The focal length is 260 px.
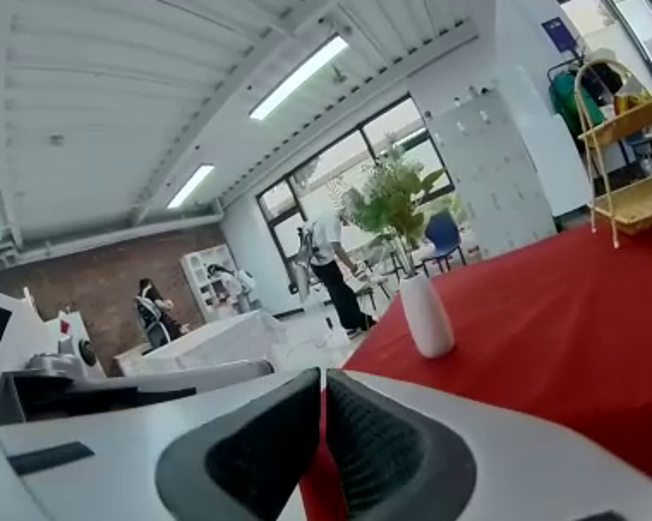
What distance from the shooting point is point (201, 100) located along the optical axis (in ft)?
7.43

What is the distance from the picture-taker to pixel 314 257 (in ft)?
7.91

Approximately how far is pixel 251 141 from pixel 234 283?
2403 mm

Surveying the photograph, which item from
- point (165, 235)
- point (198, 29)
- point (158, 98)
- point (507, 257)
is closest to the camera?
point (507, 257)

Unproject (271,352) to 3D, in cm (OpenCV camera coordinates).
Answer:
(-32.3, 55.2, 149.8)

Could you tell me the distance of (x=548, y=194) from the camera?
2.17 m

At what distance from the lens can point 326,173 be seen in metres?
4.19

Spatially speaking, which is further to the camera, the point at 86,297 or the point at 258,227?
the point at 258,227

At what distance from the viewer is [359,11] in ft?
6.07

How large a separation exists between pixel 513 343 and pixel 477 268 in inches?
15.89

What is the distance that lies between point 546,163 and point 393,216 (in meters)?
2.94

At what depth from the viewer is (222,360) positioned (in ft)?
4.08

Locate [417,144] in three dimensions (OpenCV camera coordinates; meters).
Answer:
(1.336, -1.675, 3.435)

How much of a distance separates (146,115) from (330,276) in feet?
8.10

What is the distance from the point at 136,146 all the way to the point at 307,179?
2.67 m

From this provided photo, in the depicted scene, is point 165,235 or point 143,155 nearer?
point 143,155

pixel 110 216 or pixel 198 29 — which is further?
pixel 110 216

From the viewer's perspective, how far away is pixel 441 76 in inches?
108.82

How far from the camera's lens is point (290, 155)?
4.08 meters

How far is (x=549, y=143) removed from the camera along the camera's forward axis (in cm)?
202.6

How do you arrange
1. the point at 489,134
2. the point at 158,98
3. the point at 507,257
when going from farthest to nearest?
the point at 489,134, the point at 158,98, the point at 507,257

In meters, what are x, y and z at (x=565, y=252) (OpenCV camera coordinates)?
(0.503, -0.011, 0.430)

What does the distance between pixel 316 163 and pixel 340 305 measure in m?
2.71
